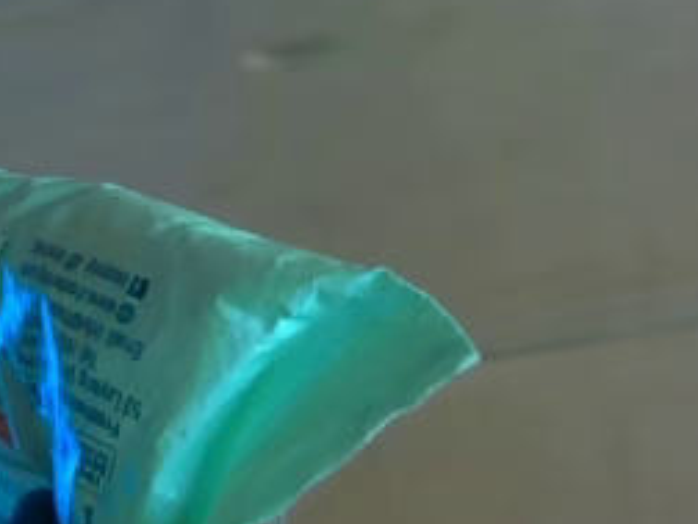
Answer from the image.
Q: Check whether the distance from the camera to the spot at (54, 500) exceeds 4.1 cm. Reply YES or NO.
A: YES.
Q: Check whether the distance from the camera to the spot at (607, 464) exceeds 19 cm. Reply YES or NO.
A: YES.
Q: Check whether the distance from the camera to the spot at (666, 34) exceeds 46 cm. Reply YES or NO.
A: NO.
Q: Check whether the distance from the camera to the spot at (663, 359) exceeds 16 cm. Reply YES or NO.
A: YES.
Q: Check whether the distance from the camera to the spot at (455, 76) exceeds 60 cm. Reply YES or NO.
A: NO.
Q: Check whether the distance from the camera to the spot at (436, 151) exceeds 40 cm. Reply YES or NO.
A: NO.
